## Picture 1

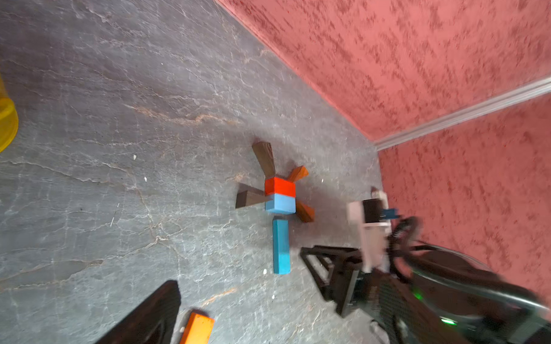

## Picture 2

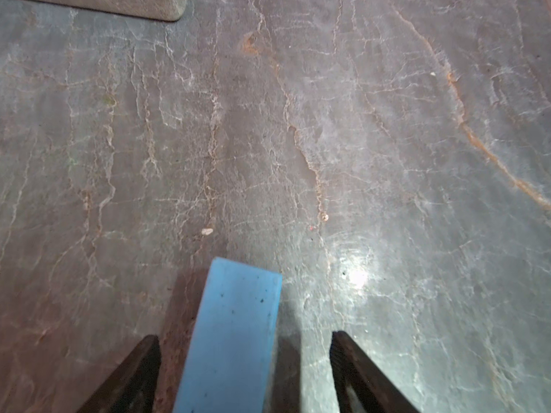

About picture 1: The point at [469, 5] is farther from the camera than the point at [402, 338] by 14 inches.
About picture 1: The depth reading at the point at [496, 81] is 25 inches.
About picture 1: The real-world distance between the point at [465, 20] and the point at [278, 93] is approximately 19 inches.
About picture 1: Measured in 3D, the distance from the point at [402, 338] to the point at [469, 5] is 26 inches.
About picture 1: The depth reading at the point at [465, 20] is 19 inches.
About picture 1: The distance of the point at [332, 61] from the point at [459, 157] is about 23 inches.
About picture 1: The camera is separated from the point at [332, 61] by 23 inches.
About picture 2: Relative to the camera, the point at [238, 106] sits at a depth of 6 inches.
